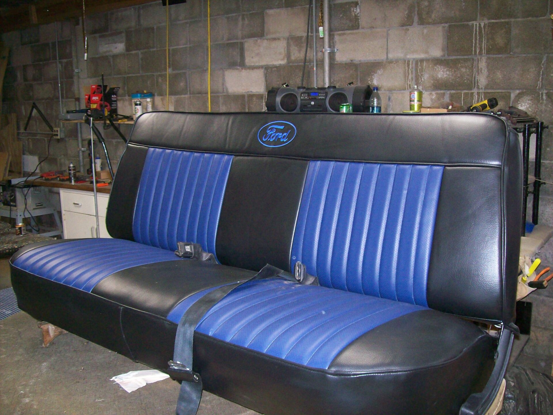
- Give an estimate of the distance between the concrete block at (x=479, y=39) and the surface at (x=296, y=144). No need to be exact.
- approx. 1.6 metres
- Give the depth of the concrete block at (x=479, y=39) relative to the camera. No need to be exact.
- approx. 4.4 metres
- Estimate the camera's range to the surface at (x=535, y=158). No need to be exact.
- approx. 4.2 metres
